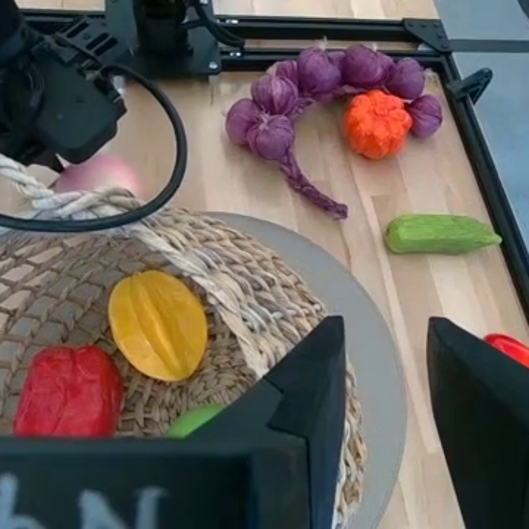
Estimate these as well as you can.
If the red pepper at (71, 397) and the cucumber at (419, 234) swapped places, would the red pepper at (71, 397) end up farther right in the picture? yes
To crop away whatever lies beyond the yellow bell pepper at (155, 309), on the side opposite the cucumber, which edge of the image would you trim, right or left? left
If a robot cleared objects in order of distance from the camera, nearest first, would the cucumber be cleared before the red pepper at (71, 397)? no
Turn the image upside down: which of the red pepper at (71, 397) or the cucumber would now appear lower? the cucumber
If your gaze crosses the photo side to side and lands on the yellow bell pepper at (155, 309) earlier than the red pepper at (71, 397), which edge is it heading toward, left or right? left
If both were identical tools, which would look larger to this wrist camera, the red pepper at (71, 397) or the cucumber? the red pepper
